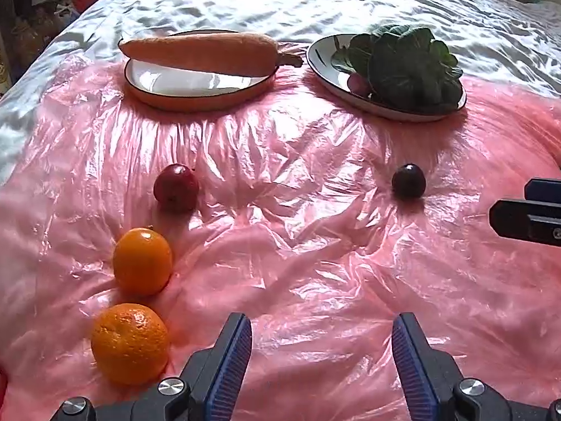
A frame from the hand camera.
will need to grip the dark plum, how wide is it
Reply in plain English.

Somewhere near 0.027m.

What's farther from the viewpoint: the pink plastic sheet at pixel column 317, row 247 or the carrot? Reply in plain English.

It's the carrot.

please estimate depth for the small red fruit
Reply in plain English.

About 0.214m.

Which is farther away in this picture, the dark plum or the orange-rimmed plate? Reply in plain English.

the orange-rimmed plate

